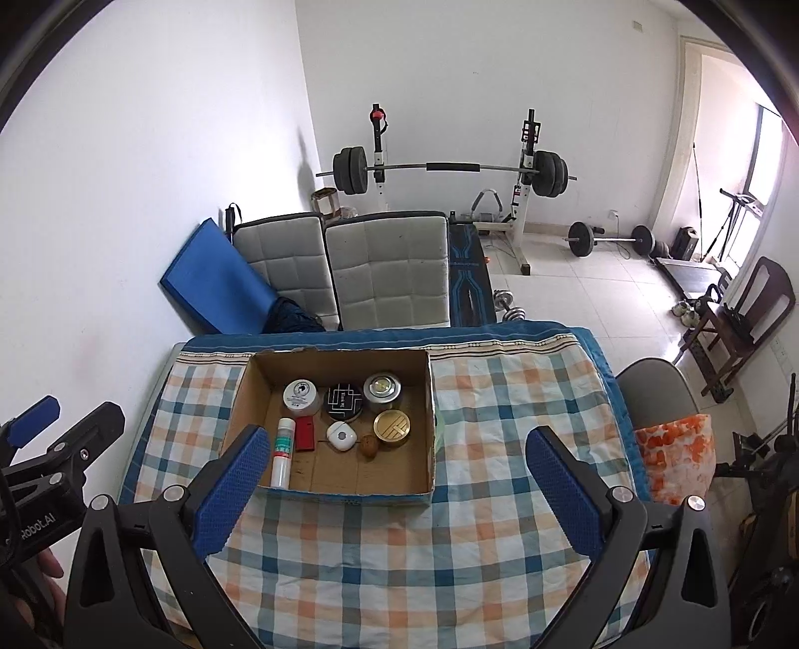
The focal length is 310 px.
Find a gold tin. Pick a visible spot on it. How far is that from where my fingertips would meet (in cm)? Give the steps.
Where the fingertips would meet: pixel (398, 424), depth ≈ 12.9 cm
Gold tin: pixel (392, 424), depth ≈ 51.9 cm
Forward = object depth - fingertip depth = 51.9 - 12.9 = 39.0 cm
Right of the fingertips ≈ -0.6 cm
Down from the fingertips ≈ 10.9 cm
Distance = √(forward² + right² + down²) = √(39.0² + (-0.6)² + 10.9²) = 40.5 cm
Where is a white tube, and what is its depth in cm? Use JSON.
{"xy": [284, 442], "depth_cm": 50.1}
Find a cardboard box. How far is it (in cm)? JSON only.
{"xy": [398, 476], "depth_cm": 48.5}
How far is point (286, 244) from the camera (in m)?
1.019
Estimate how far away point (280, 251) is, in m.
1.036
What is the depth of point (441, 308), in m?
1.075
